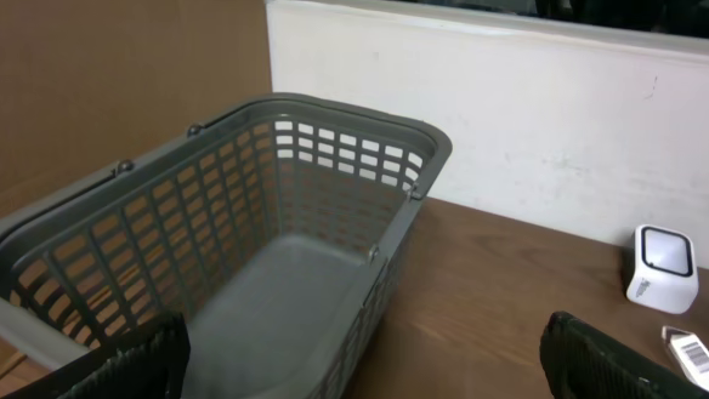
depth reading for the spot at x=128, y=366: 7.4 cm
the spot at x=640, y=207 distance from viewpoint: 69.9 cm
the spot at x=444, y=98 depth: 75.0 cm
